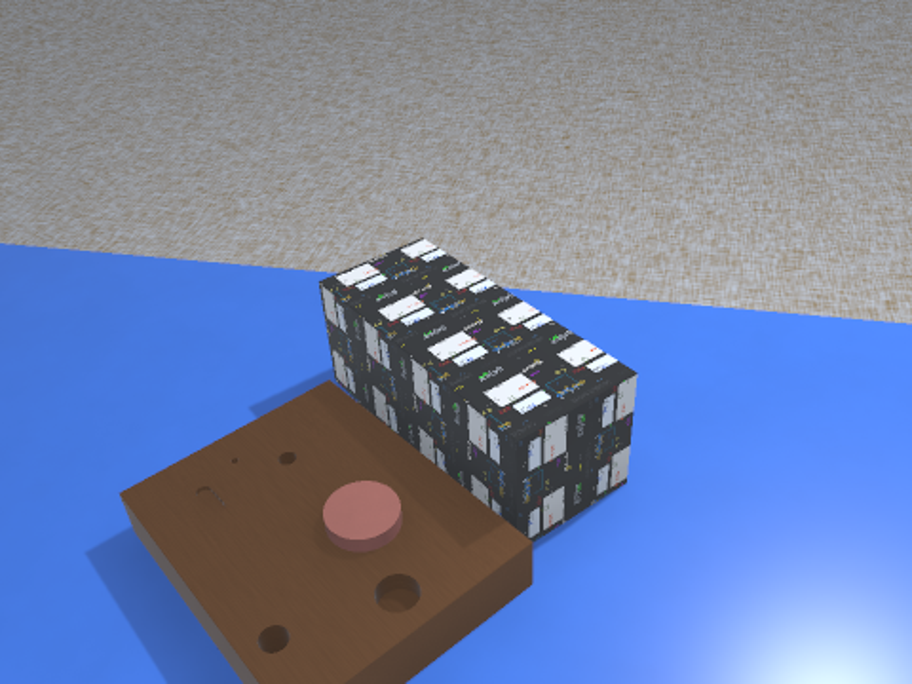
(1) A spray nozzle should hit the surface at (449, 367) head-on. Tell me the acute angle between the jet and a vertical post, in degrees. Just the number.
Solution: 0
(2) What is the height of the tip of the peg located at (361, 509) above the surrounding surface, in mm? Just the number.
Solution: 10
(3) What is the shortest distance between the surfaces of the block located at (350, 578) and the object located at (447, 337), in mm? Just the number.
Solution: 9
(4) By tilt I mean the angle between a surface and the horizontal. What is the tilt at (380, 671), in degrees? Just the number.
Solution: 90
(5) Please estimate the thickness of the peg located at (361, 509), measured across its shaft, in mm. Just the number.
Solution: 45
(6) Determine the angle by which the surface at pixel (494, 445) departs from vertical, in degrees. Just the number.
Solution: 0
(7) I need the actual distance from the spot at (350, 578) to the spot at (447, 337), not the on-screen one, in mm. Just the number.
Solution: 163
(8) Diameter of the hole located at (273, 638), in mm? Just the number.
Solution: 17
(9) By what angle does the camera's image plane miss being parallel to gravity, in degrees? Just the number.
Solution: 36
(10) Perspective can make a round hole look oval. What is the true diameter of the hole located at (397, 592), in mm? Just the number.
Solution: 25
